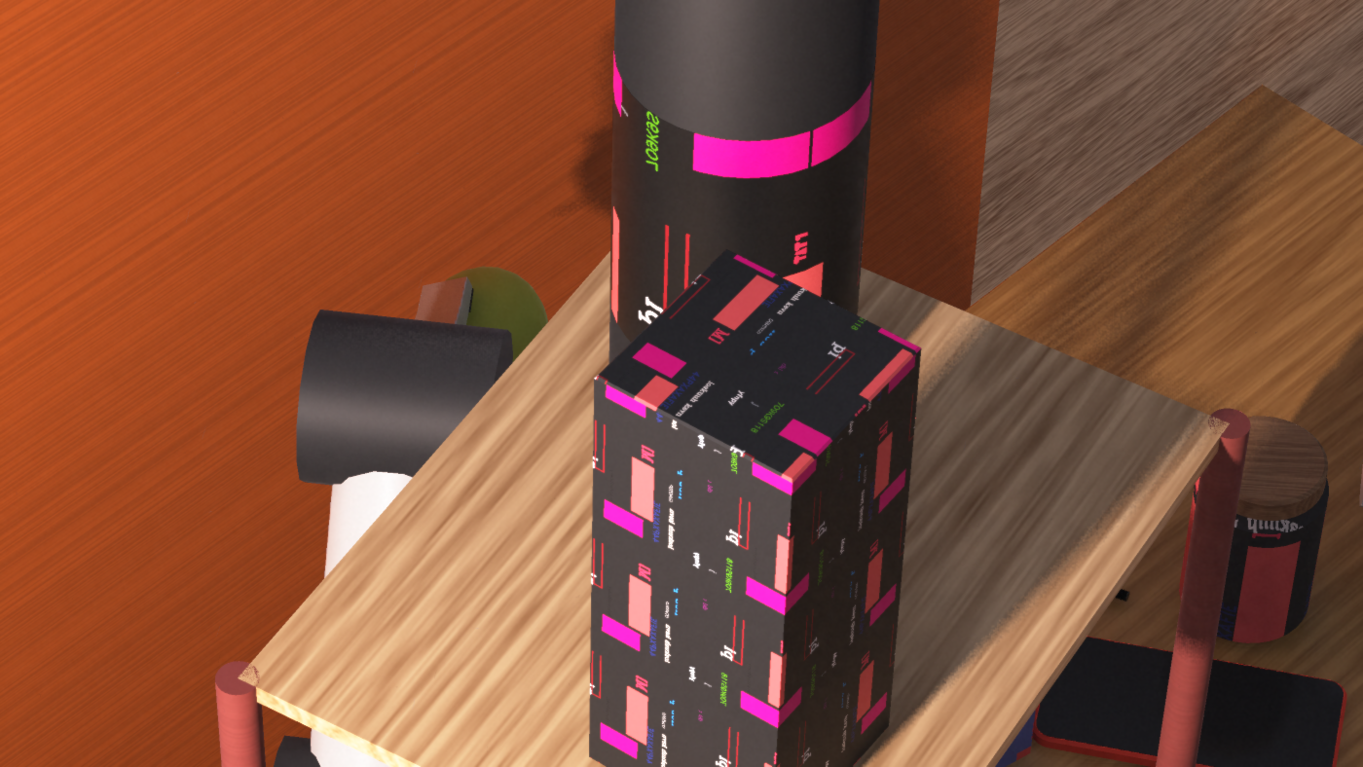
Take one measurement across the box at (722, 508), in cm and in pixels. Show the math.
Real span ≈ 10.2 cm
Opposite edges: (592, 506), (906, 512)
Span in the image = √((906 - 592)² + (512 - 506)²) = 314 px
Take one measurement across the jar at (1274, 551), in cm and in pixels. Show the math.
Real span ≈ 11.8 cm
Opposite edges: (1262, 641), (1292, 423)
Span in the image = √((1292 - 1262)² + (641 - 423)²) = 220 px
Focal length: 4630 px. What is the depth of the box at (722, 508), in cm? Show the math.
Distance from the camera = focal length × real span / span in the image = 4630 × 10.2 / 314 = 150.4 cm
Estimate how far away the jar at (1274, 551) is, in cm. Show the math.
Distance from the camera = focal length × real span / span in the image = 4630 × 11.8 / 220 = 248.3 cm
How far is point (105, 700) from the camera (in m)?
2.51
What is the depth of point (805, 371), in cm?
141.4
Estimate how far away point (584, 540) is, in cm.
160.9
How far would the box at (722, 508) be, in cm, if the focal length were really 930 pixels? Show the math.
Distance from the camera = focal length × real span / span in the image = 930 × 10.2 / 314 = 30.2 cm
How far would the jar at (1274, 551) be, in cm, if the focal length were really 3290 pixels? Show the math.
Distance from the camera = focal length × real span / span in the image = 3290 × 11.8 / 220 = 176.5 cm
